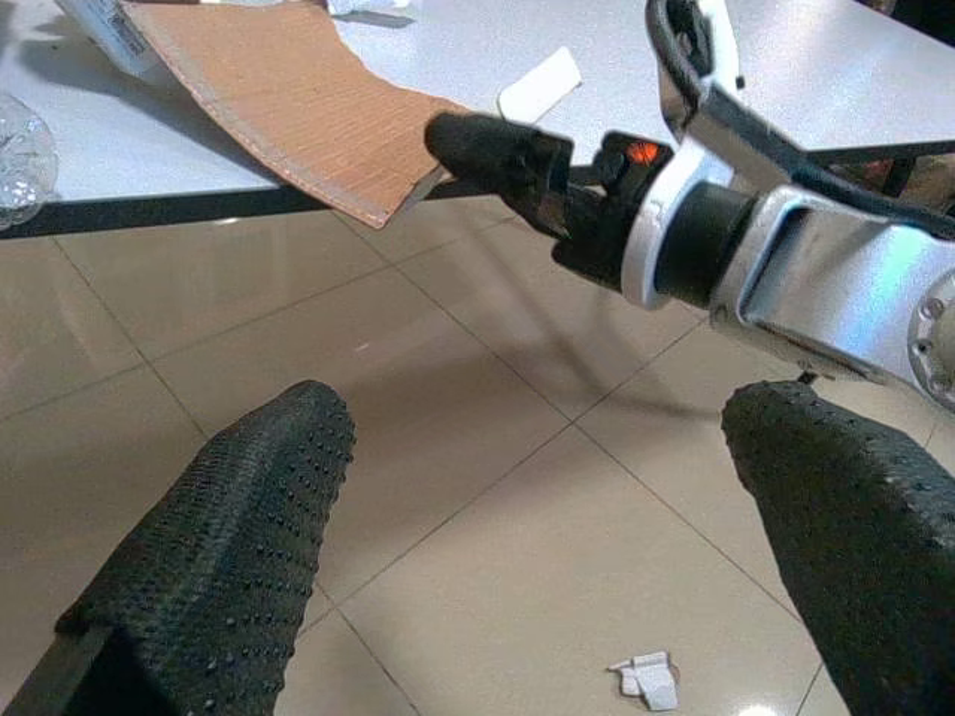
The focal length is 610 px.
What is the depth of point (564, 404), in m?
1.04
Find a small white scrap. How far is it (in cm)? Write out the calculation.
Pixel: (643, 679)
Opposite edges: (620, 691), (674, 678)
Span in the image = sqrt((674 - 620)^2 + (691 - 678)^2) = 56 px
Real span ≈ 7.4 cm
Distance from the camera = focal length * real span / span in the image = 610 * 7.4 / 56 = 80.6 cm
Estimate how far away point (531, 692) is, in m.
0.76
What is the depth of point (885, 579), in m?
0.06
